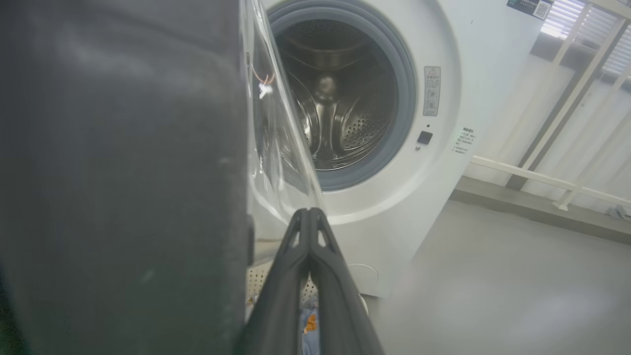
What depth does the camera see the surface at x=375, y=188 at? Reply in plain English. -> 50.4 cm from the camera.
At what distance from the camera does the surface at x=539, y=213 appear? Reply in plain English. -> 128.3 cm, roughly.
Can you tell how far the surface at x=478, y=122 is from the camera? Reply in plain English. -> Roughly 41.4 cm from the viewpoint.
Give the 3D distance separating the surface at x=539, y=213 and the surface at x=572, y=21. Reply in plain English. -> Looks like 93.5 cm.
